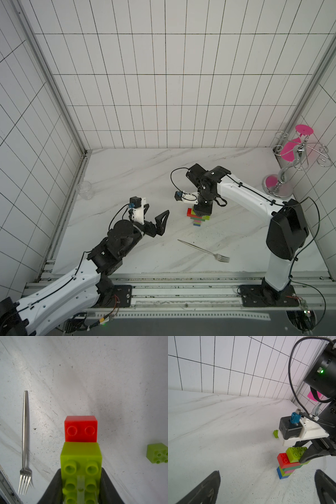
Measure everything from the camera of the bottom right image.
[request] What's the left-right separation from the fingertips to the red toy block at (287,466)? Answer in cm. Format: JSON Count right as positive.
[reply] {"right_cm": 6.1}
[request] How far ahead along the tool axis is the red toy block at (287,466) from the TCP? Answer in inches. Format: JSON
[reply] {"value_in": 4.4}
